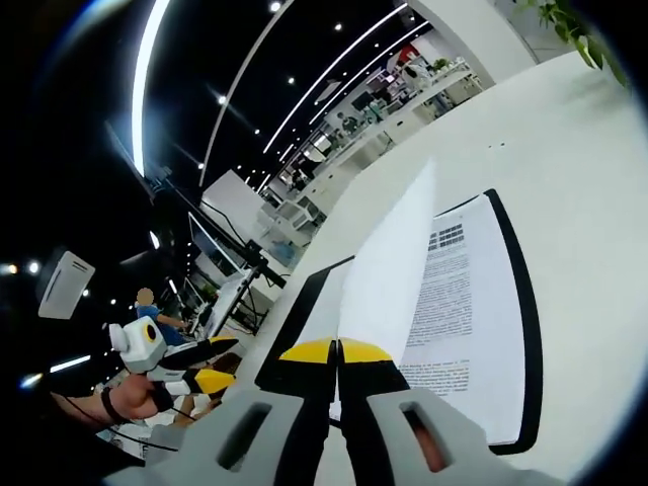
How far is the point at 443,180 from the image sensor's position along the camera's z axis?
0.379 meters

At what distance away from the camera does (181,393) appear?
0.550 ft

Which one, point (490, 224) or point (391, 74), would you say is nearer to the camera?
point (490, 224)

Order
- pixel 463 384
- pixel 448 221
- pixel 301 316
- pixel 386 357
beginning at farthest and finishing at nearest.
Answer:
pixel 301 316, pixel 448 221, pixel 463 384, pixel 386 357

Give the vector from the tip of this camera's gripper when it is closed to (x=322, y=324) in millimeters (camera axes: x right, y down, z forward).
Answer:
(-21, 73, 234)

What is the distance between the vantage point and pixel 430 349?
0.556 feet

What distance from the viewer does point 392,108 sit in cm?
328.7

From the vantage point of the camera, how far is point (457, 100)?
10.192ft

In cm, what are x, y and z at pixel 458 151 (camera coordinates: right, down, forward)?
(29.8, -22.8, 40.6)

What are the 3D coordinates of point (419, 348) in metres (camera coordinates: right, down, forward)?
(0.085, 0.099, 0.180)

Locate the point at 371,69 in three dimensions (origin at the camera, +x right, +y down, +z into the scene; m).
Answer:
(1.108, -5.106, 4.476)

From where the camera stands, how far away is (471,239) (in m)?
0.223

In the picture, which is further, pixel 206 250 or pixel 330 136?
pixel 330 136

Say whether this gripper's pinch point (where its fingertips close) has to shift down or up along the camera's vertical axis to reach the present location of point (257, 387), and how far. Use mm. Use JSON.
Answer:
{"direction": "down", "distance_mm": 232}

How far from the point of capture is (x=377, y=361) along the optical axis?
0.082 meters

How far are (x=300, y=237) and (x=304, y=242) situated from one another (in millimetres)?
119

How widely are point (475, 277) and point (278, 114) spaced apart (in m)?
5.463

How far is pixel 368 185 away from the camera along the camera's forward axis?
794 mm

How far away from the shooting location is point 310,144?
5.342m

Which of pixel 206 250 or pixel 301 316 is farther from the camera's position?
pixel 206 250

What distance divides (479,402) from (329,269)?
0.437 metres

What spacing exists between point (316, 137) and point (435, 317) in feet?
19.743

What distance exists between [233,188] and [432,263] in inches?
198.55

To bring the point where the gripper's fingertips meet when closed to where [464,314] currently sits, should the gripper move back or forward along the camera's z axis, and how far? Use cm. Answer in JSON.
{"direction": "forward", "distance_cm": 4.2}

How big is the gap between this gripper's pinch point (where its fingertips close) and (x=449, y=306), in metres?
0.131

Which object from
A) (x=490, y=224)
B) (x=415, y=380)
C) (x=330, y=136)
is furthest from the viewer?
(x=330, y=136)

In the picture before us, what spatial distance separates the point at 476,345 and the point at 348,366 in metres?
0.129
